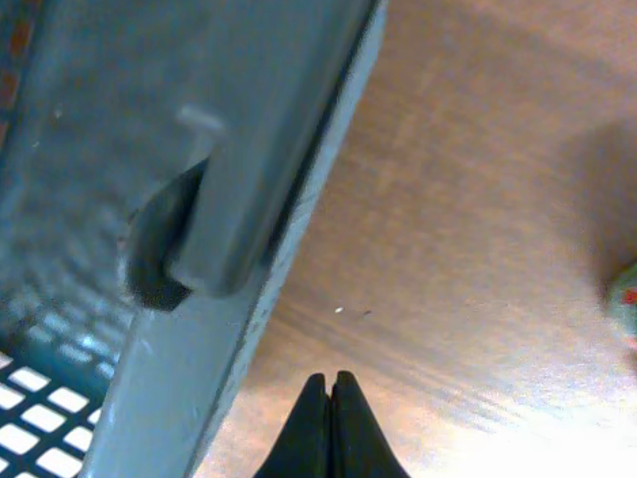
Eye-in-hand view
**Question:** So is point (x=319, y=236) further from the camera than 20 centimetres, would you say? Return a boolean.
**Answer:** True

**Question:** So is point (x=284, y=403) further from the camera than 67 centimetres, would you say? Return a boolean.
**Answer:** False

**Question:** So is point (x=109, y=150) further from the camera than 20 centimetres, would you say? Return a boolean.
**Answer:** True

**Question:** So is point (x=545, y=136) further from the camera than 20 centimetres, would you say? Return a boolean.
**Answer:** True

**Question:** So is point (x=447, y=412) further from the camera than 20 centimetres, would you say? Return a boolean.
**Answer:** True

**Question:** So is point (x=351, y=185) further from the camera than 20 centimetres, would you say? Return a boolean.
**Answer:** True

